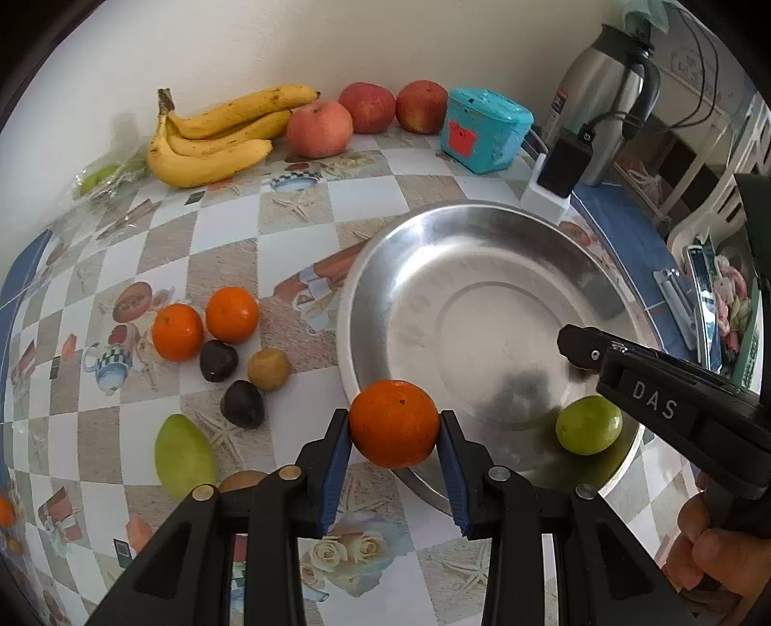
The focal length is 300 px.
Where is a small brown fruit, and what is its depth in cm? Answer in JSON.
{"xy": [269, 368], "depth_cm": 15.7}
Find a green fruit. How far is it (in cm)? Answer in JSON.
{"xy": [587, 426], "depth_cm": 14.4}
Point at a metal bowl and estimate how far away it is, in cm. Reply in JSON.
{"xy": [456, 303], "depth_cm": 20.9}
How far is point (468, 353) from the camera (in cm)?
19.4
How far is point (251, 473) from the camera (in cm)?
14.9
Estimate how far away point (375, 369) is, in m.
0.170
